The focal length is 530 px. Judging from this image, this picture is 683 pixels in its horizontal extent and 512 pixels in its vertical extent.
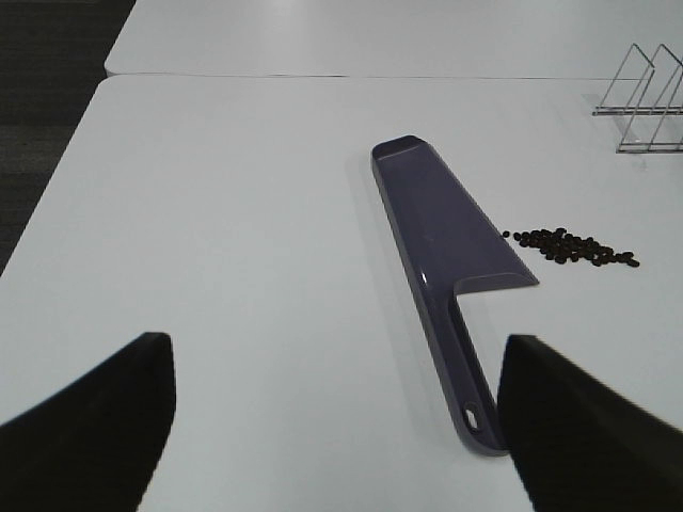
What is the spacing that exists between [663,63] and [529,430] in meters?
0.62

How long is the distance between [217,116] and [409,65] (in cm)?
21.8

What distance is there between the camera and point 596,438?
0.08 m

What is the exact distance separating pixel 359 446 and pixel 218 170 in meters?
0.26

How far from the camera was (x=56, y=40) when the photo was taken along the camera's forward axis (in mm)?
1941

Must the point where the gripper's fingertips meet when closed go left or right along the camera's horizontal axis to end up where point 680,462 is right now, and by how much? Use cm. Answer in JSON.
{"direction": "right", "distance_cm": 4.6}

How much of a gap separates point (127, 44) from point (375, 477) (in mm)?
524

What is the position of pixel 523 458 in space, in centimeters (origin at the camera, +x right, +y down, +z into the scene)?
(3.8, 4.6, 10.9)

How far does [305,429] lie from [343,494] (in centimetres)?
4.0

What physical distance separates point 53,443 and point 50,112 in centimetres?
184.8

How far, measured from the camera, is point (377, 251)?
15.50 inches

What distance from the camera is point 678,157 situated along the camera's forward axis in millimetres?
475

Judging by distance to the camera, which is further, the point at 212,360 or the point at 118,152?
the point at 118,152

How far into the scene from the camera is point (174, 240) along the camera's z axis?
396 millimetres

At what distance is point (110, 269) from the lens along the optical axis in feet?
1.23

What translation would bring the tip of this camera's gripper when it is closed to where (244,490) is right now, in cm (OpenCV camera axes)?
(-5.0, 10.4, 15.9)

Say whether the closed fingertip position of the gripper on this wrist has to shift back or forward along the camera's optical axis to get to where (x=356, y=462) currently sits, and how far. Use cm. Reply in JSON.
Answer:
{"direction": "forward", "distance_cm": 16.9}

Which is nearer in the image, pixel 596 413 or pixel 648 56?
pixel 596 413

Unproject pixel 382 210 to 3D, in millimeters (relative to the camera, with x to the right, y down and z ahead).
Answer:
(35, -18, 424)

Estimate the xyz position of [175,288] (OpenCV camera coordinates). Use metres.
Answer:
(-0.114, 0.039, 0.366)

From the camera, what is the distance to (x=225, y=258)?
385mm

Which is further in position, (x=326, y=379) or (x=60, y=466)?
(x=326, y=379)

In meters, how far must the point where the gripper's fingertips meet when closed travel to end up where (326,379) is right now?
0.21

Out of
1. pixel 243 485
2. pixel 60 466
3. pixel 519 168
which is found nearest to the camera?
pixel 60 466

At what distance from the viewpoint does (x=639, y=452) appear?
7.4 centimetres

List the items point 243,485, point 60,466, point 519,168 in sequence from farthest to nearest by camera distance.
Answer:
point 519,168 > point 243,485 > point 60,466

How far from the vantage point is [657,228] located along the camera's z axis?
16.29 inches
